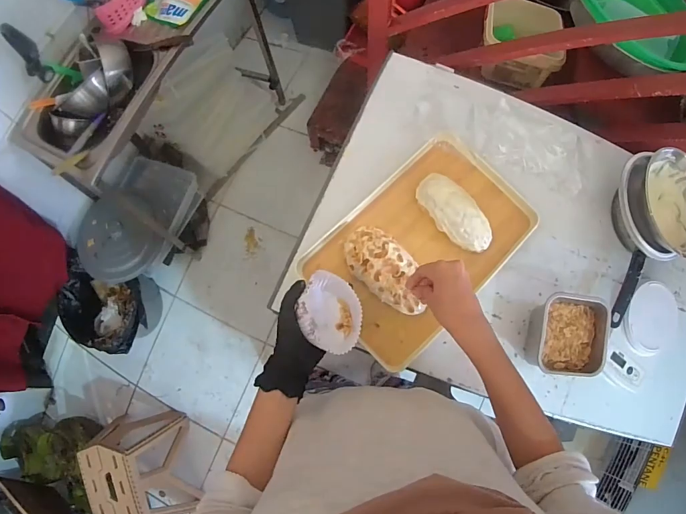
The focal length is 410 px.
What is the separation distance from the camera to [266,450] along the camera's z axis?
17.09 inches

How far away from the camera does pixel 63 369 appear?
4.451 feet

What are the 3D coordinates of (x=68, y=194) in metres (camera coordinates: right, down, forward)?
(-0.900, -0.181, 1.128)

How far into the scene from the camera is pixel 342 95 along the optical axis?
142.0 cm

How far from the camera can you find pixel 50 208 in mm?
1086

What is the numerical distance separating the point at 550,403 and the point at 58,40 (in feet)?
4.53

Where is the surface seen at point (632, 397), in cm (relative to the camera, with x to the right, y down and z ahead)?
(49.0, 25.6, 55.1)

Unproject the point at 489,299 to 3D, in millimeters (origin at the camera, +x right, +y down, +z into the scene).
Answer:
(228, 69, 619)

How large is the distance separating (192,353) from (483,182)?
1.16m

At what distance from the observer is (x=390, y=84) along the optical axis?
0.70 meters

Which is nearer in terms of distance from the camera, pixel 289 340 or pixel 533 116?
pixel 289 340

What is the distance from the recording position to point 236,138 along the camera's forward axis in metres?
1.42

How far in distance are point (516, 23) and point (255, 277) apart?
116.4 centimetres

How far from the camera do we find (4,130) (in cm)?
78.5

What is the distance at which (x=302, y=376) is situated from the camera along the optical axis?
19.54 inches

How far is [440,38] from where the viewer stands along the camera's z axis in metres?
1.35

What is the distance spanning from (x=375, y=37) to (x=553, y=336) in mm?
652

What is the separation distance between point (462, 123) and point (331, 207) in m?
0.27

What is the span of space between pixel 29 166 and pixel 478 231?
3.886 ft
